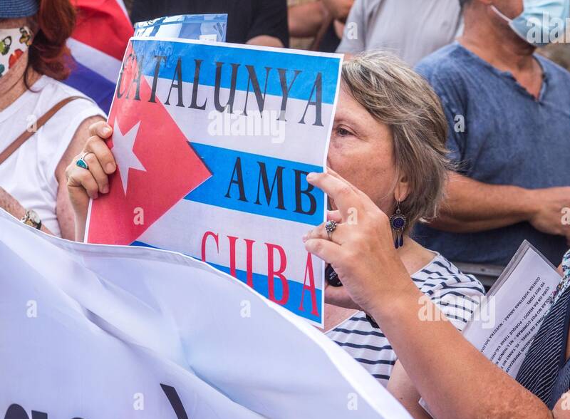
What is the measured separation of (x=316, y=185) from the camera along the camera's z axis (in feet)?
5.08

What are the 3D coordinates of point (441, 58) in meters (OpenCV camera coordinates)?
(0.56, -0.54, 3.31)

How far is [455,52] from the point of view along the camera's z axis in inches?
131

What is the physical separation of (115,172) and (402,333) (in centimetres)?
72

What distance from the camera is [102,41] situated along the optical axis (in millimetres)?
3398

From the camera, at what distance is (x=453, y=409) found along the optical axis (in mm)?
1450

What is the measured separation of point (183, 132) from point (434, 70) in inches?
66.2

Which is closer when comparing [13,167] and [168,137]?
[168,137]

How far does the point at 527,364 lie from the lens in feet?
5.89

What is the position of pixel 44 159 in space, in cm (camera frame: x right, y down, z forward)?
(-66, -14, 252)

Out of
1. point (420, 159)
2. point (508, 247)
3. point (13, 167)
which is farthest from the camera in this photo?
point (508, 247)

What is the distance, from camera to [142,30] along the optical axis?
1.90 meters

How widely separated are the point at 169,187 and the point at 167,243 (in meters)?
0.11

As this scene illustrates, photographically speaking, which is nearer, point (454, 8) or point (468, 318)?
point (468, 318)

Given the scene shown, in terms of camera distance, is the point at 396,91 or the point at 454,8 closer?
the point at 396,91

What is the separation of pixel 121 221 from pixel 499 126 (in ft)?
5.72

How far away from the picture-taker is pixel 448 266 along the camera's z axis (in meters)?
2.13

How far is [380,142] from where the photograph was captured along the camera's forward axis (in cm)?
204

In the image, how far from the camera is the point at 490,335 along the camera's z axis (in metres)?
1.76

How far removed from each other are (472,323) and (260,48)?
0.64 m

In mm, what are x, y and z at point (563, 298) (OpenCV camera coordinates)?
(538, 171, 1828)

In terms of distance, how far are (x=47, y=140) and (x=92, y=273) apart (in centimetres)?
79

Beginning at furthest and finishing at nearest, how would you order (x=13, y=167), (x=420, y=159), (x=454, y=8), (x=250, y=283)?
1. (x=454, y=8)
2. (x=13, y=167)
3. (x=420, y=159)
4. (x=250, y=283)
